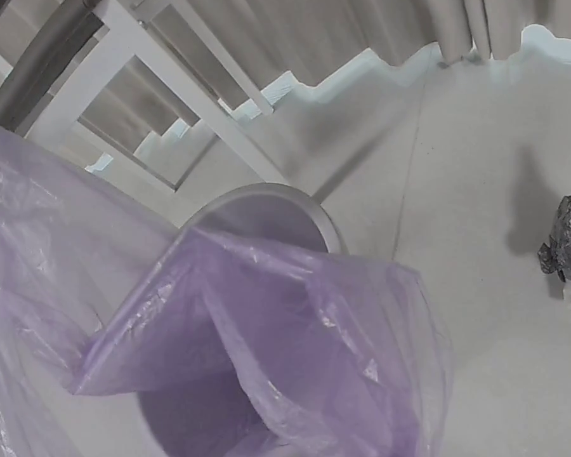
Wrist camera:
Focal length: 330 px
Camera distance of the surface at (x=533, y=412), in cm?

24.2 cm

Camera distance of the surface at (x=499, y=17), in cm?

43.0 cm

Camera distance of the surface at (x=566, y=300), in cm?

25.9 cm

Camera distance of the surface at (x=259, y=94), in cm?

80.4 cm

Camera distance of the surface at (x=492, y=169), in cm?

42.1 cm

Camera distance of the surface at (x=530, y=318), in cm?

29.4 cm

